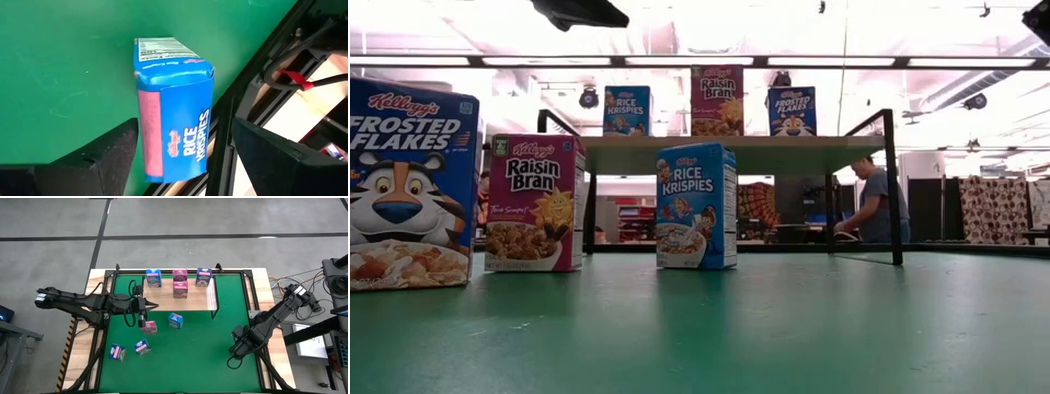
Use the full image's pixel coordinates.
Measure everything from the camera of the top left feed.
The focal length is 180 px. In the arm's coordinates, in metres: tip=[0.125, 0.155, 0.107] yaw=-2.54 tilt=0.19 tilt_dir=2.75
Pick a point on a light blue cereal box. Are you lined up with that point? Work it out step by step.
Light blue cereal box: at (174, 114)
Going straight down, the gripper lands at: (189, 127)
Gap right in the image ≈ -0.010 m
Gap up in the image ≈ 0.013 m
Image right, in the arm's axes = (cos(yaw), sin(yaw)) = (cos(-2.54), sin(-2.54)) = (-0.824, -0.566)
Image up, in the arm's axes = (-sin(yaw), cos(yaw)) = (0.566, -0.824)
Move = gap right × image right + gap up × image up = -0.010 × (-0.824, -0.566) + 0.013 × (0.566, -0.824) = (0.016, -0.005) m
New position = tip + move = (0.125, 0.155) + (0.016, -0.005) = (0.141, 0.150) m
Distance to move = √(0.016² + (-0.005)²) = 0.017 m
Lined up (within 0.02 m)? 0.017 < 0.02, so yes
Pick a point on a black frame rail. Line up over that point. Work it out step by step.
Black frame rail: at (255, 81)
Going straight down, the gripper lands at: (189, 127)
Gap right in the image ≈ 0.103 m
Gap up in the image ≈ -0.020 m (measured parallel to the ground, though from here the point appears above the landing spot)
Image right, in the arm's axes = (cos(yaw), sin(yaw)) = (cos(-2.54), sin(-2.54)) = (-0.824, -0.566)
Image up, in the arm's axes = (-sin(yaw), cos(yaw)) = (0.566, -0.824)
Move = gap right × image right + gap up × image up = 0.103 × (-0.824, -0.566) + (-0.020) × (0.566, -0.824) = (-0.096, -0.042) m
New position = tip + move = (0.125, 0.155) + (-0.096, -0.042) = (0.029, 0.113) m
Distance to move = √((-0.096)² + (-0.042)²) = 0.105 m
Lined up already (within 0.02 m)? 0.105 ≥ 0.02, so no
